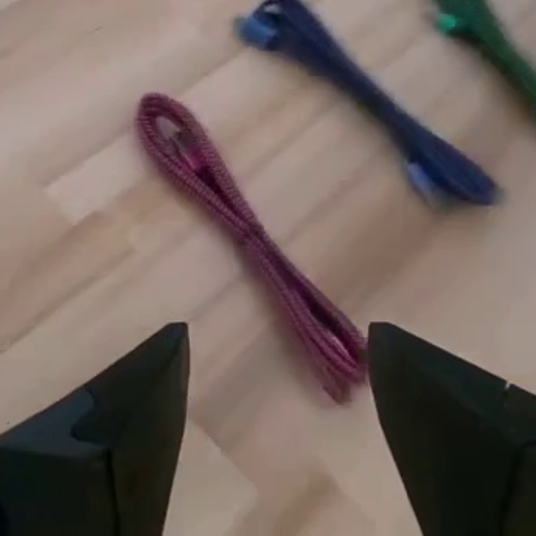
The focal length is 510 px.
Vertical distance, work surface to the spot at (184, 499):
0 in.
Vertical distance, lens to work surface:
9 in.
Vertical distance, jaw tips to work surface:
5 in.
